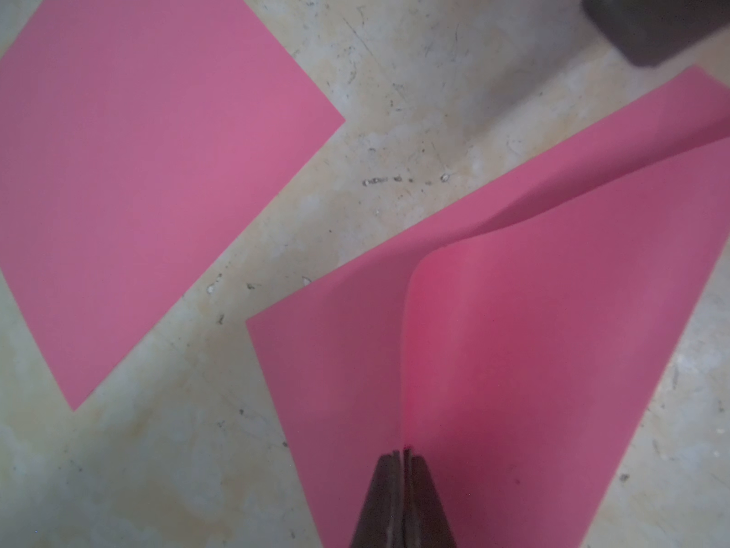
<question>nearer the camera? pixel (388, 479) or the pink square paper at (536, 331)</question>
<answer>Looks like pixel (388, 479).</answer>
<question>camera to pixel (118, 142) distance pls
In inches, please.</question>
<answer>The depth is 6.3 in.</answer>
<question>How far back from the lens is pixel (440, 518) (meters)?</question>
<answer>Roughly 0.063 m from the viewpoint.</answer>
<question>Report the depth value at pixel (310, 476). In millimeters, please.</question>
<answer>The camera is 118 mm from pixel (310, 476).</answer>
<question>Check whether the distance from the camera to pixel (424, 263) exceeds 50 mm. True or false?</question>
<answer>true</answer>
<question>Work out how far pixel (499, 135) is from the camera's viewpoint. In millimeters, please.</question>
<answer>Maybe 110 mm.</answer>
